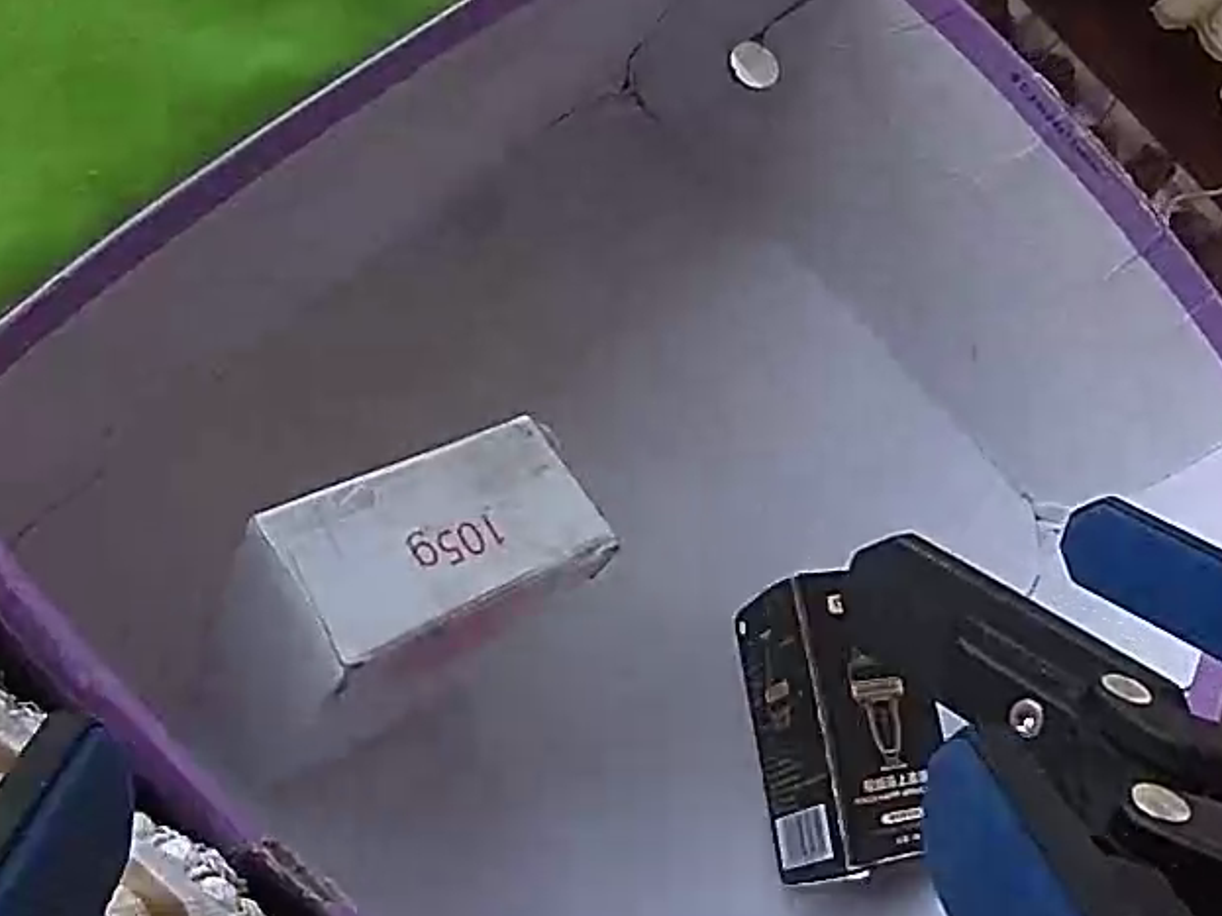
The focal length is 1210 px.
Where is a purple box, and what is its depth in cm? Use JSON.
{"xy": [1170, 265], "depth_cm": 33.7}
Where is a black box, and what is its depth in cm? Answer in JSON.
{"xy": [834, 738], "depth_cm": 30.8}
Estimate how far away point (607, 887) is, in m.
0.292
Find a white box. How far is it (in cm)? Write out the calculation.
Position in the image: (432, 552)
Opposite edges: (396, 461), (466, 616)
Apparent span = √((466 - 396)² + (616 - 461)²) = 170 px
Physical span ≈ 3.2 cm
Depth = focal length · physical span / apparent span = 1210 · 3.2 / 170 = 22.8 cm
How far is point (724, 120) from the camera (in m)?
0.411
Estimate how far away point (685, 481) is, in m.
0.362
